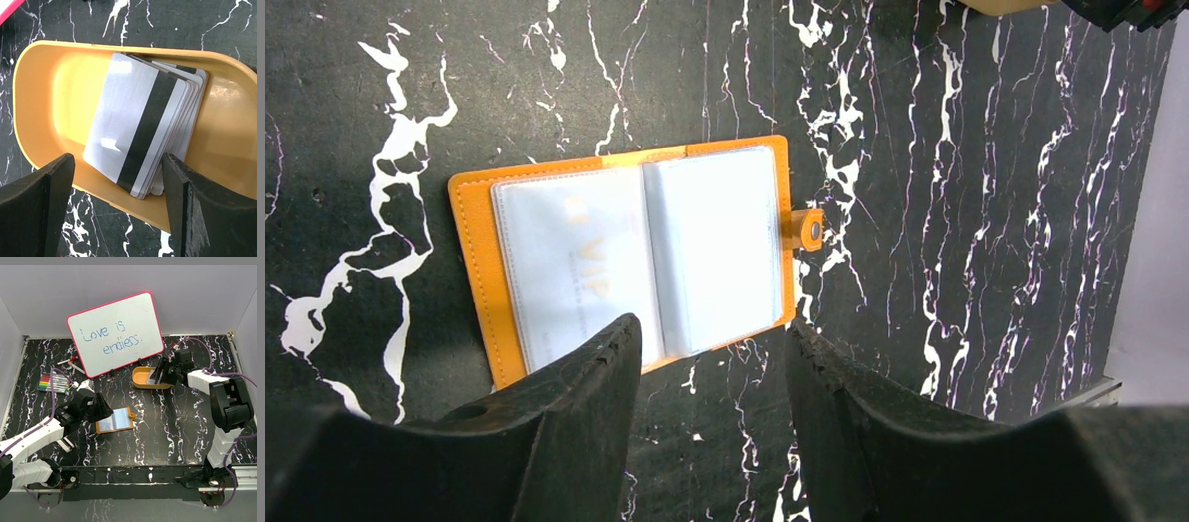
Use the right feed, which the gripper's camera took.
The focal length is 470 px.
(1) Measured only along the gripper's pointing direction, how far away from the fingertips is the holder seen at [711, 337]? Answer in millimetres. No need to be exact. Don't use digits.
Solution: Forty-one millimetres
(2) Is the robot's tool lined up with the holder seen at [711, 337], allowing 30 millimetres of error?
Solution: No
